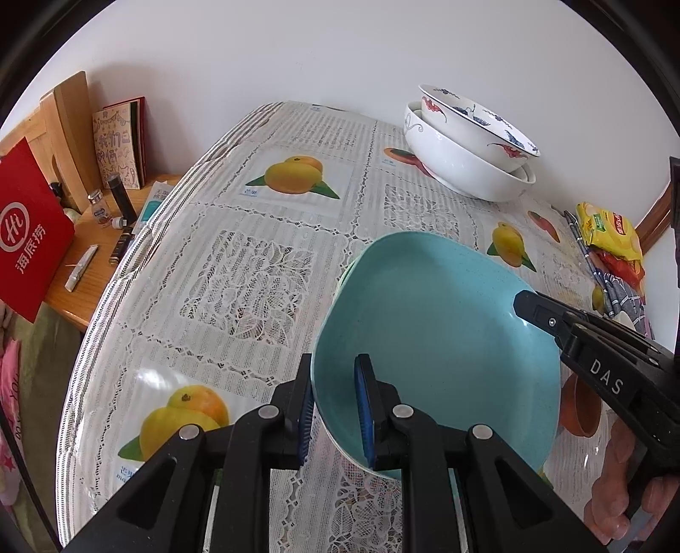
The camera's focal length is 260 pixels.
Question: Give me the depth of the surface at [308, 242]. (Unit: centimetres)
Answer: 19.7 centimetres

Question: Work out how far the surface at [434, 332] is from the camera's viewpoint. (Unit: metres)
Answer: 0.147 metres

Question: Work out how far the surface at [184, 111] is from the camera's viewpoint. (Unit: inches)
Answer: 14.0 inches

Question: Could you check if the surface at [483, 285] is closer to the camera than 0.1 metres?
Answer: no

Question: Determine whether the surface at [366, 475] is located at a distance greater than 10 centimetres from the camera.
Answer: yes

